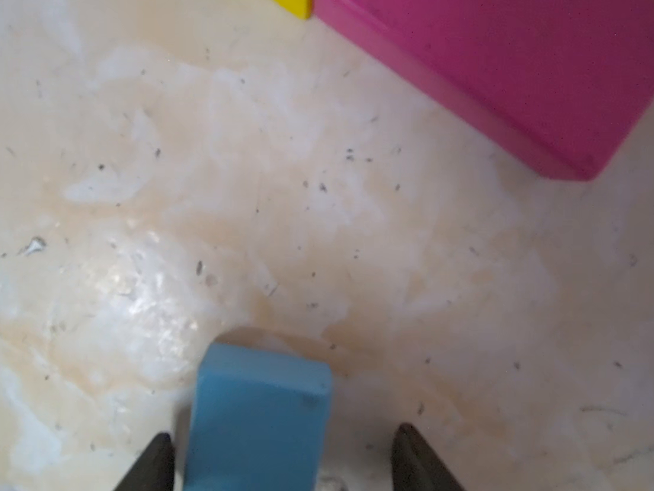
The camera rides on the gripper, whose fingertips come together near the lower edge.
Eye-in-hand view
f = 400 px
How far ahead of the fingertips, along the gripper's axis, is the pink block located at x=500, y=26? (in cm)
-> 1.5 cm
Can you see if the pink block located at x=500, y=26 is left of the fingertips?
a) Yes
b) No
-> b
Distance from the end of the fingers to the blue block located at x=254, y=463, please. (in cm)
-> 1.4 cm
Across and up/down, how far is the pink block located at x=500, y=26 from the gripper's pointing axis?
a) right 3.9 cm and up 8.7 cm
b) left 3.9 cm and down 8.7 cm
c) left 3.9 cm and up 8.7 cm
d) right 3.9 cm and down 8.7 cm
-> a
